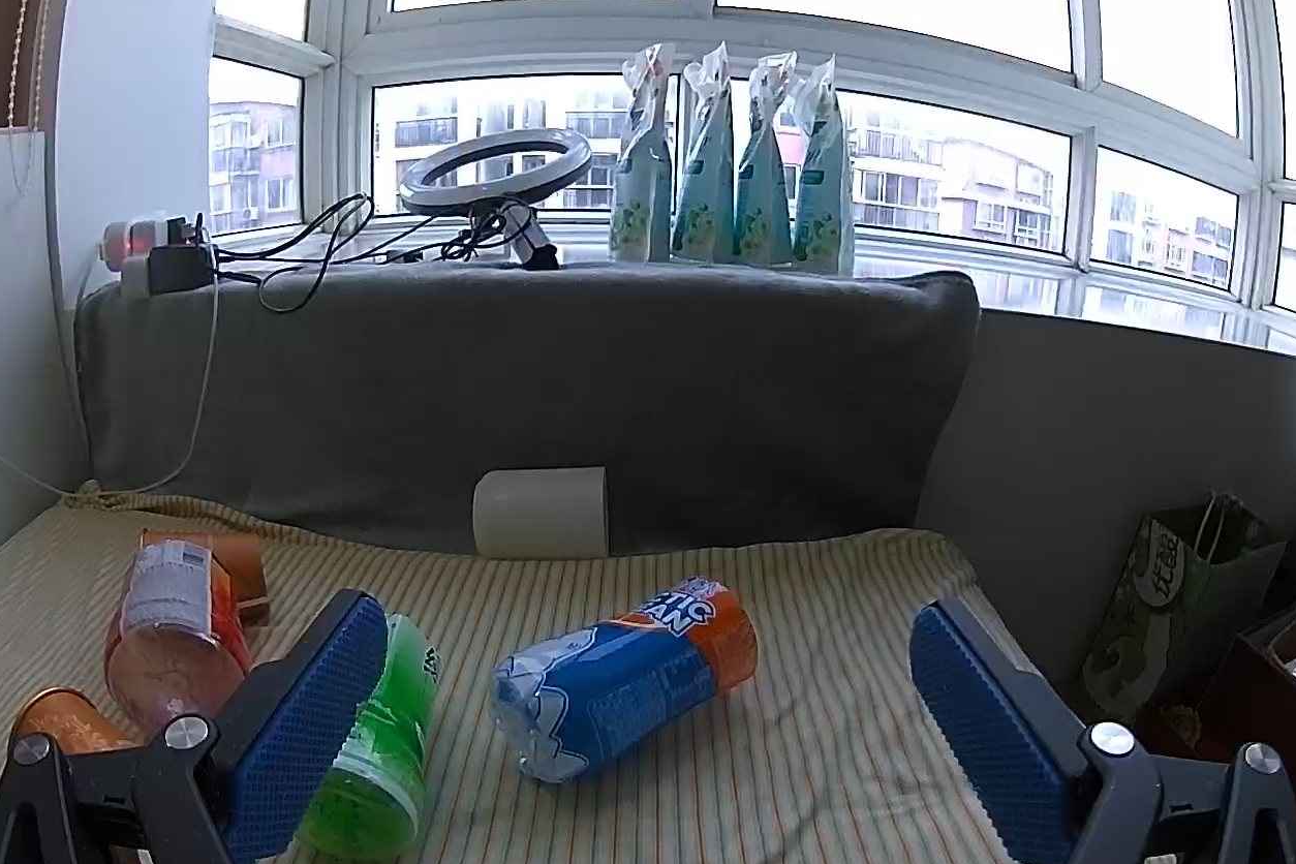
the grey cushion compared to the green cup seen at column 377, row 760, nearer: the green cup
closest to lens, the white roll or the blue cup seen at column 630, row 677: the blue cup
the white roll - width: 2.6 in
the white roll seen at column 543, row 514 distance from the blue cup seen at column 630, row 677: 8.0 in
true length of the white roll: 3.9 in
